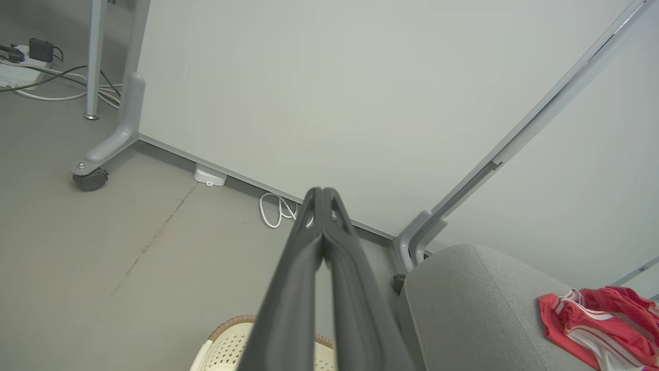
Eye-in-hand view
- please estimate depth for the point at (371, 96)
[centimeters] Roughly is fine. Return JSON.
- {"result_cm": 66}
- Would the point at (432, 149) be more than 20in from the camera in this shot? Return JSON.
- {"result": true}
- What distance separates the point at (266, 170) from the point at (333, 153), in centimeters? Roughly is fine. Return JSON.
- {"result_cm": 21}
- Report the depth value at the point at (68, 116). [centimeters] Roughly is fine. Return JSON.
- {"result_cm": 71}
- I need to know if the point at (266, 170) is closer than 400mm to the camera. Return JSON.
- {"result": false}
